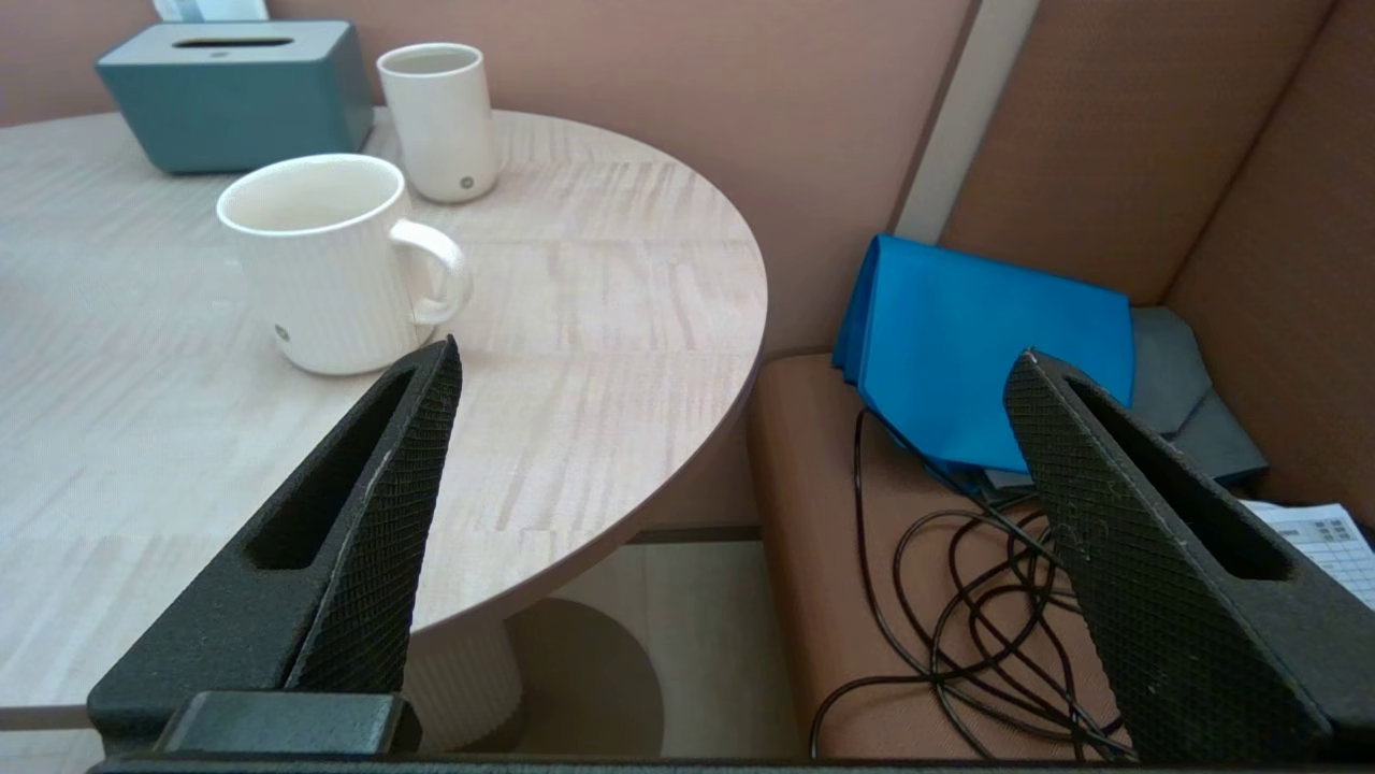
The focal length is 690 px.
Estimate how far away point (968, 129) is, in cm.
73.7
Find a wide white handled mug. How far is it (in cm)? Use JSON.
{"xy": [323, 258], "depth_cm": 34.5}
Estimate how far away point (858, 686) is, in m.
0.556
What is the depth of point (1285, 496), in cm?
67.3
